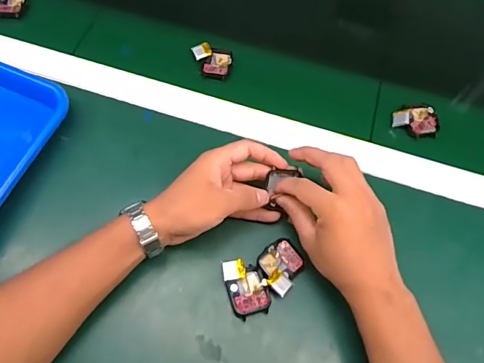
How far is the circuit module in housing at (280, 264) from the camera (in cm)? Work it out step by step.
Edges: (264, 248), (292, 285)
True size ≈ 4.6 cm
Size in the image = √((292 − 264)² + (285 − 248)²) = 46 px
Focal length ≈ 430 px
Distance from the camera = focal length × true size / size in the image = 430 × 4.6 / 46 = 43.0 cm
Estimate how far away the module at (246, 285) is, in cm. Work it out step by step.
Edges: (236, 259), (255, 313)
True size ≈ 5.7 cm
Size in the image = √((255 − 236)² + (313 − 259)²) = 57 px
Distance from the camera = focal length × true size / size in the image = 430 × 5.7 / 57 = 43.0 cm
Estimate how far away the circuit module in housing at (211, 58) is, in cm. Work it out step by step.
Edges: (190, 49), (231, 66)
True size ≈ 5.7 cm
Size in the image = √((231 − 190)² + (66 − 49)²) = 44 px
Distance from the camera = focal length × true size / size in the image = 430 × 5.7 / 44 = 55.7 cm
